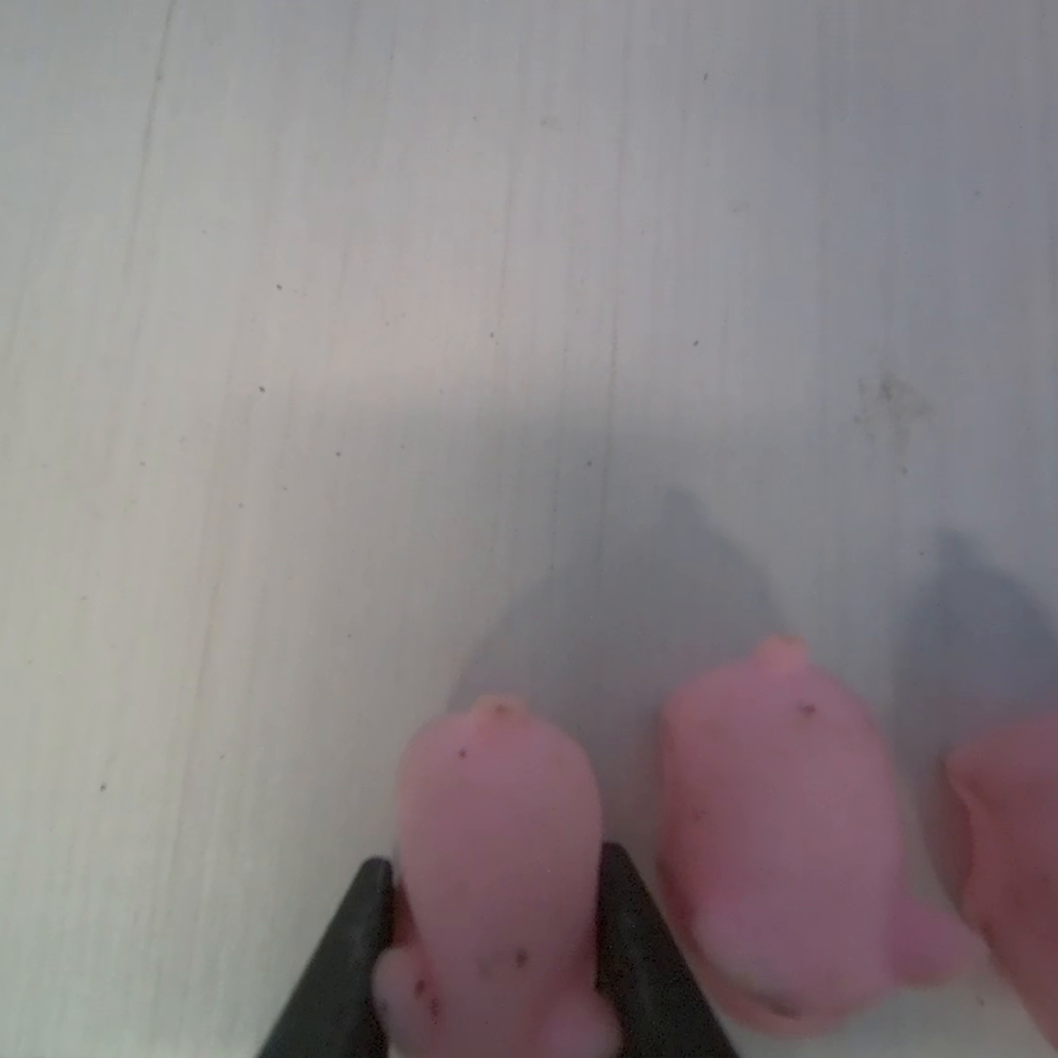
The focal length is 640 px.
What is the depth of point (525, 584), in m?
0.105
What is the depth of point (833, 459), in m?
0.109
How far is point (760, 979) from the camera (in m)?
0.078
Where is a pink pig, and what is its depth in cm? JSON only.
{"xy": [491, 1006], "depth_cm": 7.5}
